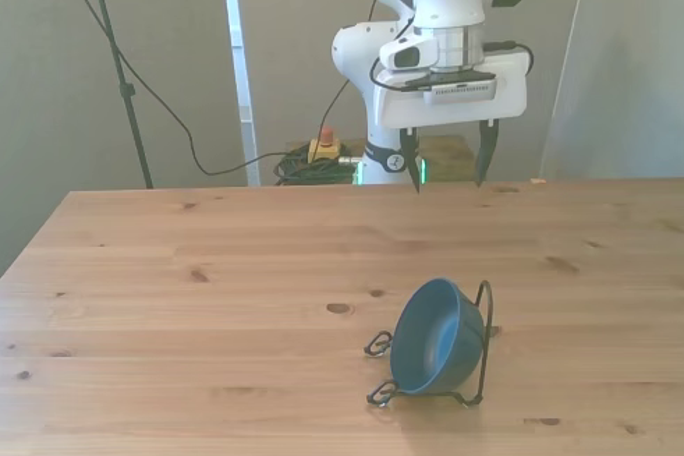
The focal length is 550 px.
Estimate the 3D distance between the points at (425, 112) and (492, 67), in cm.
9.6
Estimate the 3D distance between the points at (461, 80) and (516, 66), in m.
0.067
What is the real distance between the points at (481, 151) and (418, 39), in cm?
17.7
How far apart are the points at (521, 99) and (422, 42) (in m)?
0.154
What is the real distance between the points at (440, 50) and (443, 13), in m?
0.042
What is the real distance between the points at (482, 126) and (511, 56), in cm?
9.2
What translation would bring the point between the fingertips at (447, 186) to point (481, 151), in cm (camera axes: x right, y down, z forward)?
3.6, -4.5, -3.6
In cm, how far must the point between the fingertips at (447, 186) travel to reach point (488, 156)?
6.8
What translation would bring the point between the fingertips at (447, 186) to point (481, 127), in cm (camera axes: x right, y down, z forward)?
3.2, -7.4, -5.1
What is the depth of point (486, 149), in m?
0.740
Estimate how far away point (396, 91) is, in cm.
69.9
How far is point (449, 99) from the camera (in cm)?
70.1
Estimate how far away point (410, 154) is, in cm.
74.3
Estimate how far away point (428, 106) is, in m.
0.705
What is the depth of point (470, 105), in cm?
70.4
